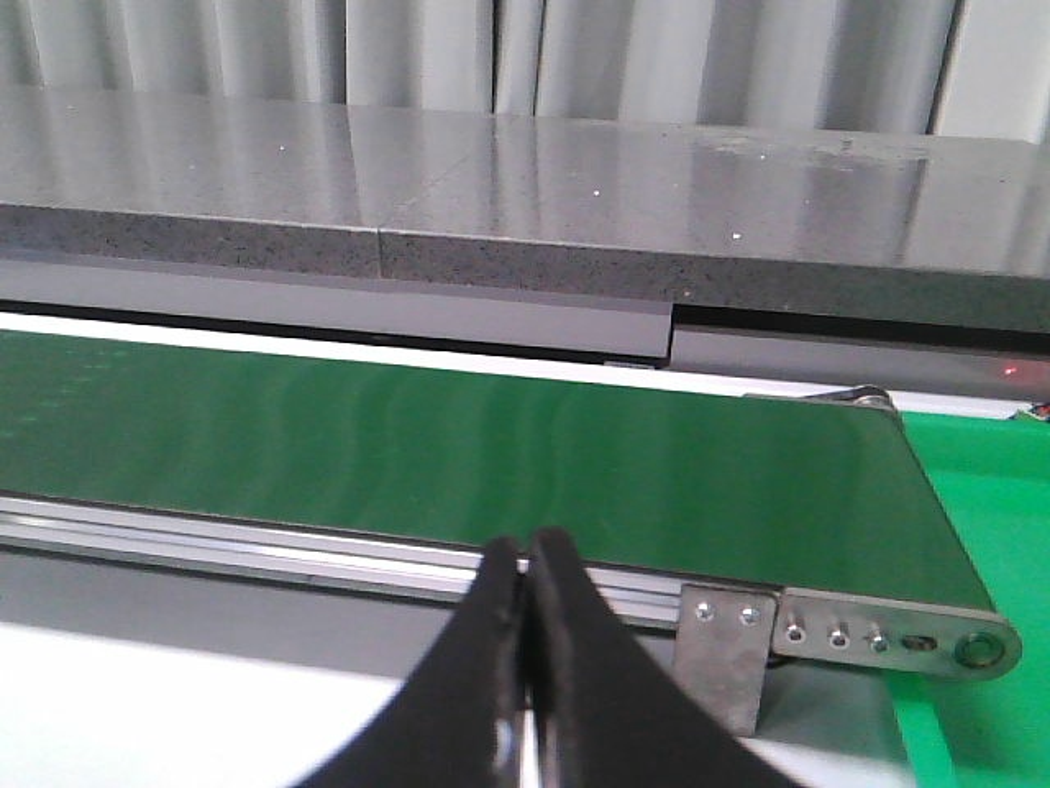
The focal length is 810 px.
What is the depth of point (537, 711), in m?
0.09
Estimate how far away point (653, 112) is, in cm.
119.6
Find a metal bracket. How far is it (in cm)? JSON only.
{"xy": [724, 639], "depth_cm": 29.9}
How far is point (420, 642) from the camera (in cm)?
35.8
